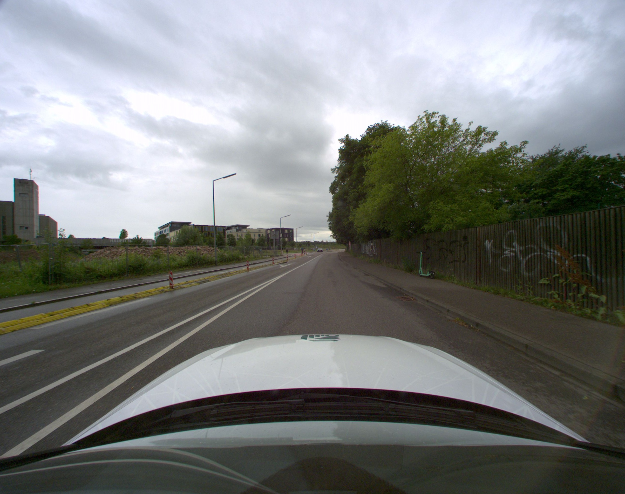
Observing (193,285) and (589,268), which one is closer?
(589,268)

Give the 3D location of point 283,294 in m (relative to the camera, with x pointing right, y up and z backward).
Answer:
(-1.13, -1.63, -7.88)

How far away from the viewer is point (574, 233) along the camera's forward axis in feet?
16.4

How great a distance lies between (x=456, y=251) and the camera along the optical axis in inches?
365

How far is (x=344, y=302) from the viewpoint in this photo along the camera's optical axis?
6.82 meters

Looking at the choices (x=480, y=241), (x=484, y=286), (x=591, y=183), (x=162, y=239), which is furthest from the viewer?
(x=162, y=239)

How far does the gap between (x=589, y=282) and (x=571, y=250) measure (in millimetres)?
714

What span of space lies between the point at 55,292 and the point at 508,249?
1660 cm

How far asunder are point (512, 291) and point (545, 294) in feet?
2.63

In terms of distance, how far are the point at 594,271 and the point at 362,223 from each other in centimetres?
879

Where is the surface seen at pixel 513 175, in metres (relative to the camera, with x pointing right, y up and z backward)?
(9.27, 3.25, -11.01)

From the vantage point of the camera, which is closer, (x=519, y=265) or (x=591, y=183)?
(x=519, y=265)

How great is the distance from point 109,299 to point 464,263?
12848mm

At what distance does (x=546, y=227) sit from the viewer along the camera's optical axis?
561 centimetres

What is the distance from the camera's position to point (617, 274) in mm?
4306

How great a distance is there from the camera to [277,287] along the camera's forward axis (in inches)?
373

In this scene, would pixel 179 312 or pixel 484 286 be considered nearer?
pixel 179 312

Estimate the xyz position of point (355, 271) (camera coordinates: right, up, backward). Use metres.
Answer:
(2.52, -1.70, -15.32)

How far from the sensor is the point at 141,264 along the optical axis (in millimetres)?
14894

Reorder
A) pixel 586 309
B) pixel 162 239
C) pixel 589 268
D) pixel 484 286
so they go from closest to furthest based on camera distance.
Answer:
1. pixel 586 309
2. pixel 589 268
3. pixel 484 286
4. pixel 162 239

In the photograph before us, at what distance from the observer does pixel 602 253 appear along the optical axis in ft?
14.8

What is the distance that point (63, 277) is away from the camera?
10751 mm

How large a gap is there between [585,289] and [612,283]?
38cm
